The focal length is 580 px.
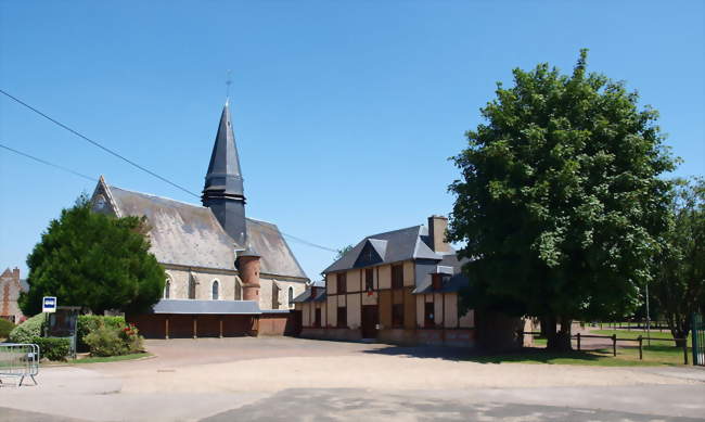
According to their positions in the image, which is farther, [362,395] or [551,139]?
[551,139]

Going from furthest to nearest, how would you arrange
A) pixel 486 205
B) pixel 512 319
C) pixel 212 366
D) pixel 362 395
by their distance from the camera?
1. pixel 512 319
2. pixel 486 205
3. pixel 212 366
4. pixel 362 395

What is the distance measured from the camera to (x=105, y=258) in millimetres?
30375

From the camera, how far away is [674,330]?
104 feet

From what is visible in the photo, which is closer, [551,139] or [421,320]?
[551,139]

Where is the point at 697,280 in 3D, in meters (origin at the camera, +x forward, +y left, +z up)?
(29.58, -17.58, -3.53)

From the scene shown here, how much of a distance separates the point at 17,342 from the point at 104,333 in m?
3.12

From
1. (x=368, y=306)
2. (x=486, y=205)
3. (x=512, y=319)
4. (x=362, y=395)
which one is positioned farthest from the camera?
(x=368, y=306)

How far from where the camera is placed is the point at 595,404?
11133mm

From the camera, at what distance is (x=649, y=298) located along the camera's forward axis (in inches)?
1670

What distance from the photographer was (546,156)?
843 inches

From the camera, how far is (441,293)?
31.1 meters

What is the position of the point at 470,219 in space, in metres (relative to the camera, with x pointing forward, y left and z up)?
(23.42, -4.74, -0.35)

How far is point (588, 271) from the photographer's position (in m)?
21.5

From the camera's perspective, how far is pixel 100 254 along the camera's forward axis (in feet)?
98.3

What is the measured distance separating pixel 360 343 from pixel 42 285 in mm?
17445

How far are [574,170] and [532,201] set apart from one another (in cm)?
176

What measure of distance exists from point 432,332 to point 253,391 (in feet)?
65.2

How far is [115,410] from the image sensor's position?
10320 millimetres

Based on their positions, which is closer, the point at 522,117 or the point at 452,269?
the point at 522,117

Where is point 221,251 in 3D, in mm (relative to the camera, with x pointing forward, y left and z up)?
(48906, 10995, -3376)

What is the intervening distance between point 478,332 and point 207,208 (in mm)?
30737

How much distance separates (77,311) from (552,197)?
1865cm
